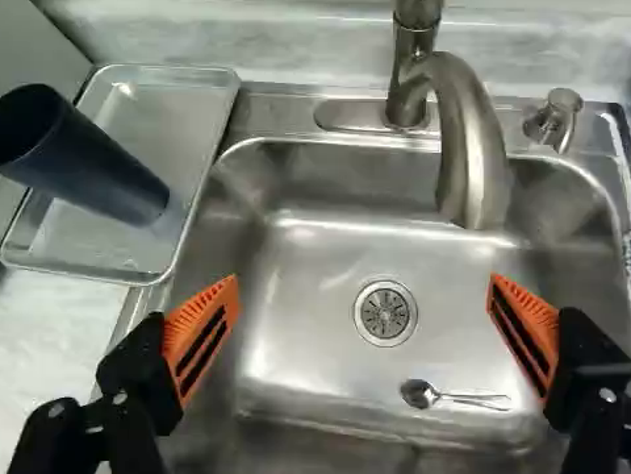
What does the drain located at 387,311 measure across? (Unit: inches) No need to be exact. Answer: Around 4 inches across.
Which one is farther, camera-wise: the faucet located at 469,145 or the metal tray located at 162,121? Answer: The metal tray, I'd say.
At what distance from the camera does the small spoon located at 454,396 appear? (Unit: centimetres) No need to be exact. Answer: It's roughly 50 centimetres from the lens.
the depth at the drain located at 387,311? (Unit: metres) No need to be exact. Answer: About 0.57 metres from the camera.
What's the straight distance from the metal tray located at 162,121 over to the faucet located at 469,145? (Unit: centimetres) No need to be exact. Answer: About 47 centimetres apart.
